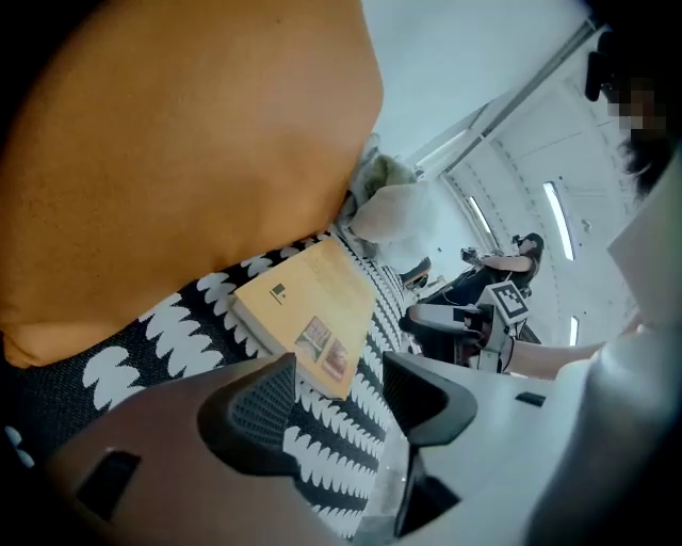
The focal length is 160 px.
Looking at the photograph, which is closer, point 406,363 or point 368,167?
point 406,363

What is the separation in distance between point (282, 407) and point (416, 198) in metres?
0.324

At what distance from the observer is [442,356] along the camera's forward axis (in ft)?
0.630

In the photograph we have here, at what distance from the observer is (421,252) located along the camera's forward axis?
1.288 ft

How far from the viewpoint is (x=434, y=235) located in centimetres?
35.9

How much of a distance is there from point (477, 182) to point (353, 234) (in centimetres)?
503.4

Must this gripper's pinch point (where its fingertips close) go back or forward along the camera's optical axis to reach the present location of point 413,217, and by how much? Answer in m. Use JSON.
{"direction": "forward", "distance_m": 0.168}

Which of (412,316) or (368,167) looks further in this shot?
(368,167)

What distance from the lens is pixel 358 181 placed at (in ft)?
1.121

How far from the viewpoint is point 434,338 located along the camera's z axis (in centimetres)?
20.1

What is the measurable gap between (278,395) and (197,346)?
0.087 metres

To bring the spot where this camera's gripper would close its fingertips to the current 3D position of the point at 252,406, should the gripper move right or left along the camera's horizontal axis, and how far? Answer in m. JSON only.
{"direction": "left", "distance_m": 0.043}

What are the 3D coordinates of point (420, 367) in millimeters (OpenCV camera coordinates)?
(38, 44, 68)

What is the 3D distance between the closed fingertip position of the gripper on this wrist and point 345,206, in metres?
0.354

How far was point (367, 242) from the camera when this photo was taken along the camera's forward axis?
0.466 m

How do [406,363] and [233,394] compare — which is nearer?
[233,394]

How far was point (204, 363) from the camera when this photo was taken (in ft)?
0.303

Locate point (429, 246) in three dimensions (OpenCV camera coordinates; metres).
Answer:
(0.231, -0.079, 0.390)

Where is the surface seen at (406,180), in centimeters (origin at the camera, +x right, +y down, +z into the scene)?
(13.5, -20.2, 29.5)

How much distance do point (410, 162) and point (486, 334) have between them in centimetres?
155.2

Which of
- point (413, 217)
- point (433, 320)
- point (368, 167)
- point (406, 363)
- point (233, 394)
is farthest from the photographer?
point (368, 167)

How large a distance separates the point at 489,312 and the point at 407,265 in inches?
10.80

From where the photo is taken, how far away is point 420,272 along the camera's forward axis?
2.624 ft

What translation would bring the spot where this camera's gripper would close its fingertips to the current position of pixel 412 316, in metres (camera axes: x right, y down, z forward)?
(0.086, -0.001, 0.091)

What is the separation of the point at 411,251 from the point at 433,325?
0.239 metres

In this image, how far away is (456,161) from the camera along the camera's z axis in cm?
318.8

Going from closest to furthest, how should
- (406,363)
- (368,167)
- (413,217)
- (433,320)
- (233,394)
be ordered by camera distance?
1. (233,394)
2. (406,363)
3. (433,320)
4. (413,217)
5. (368,167)
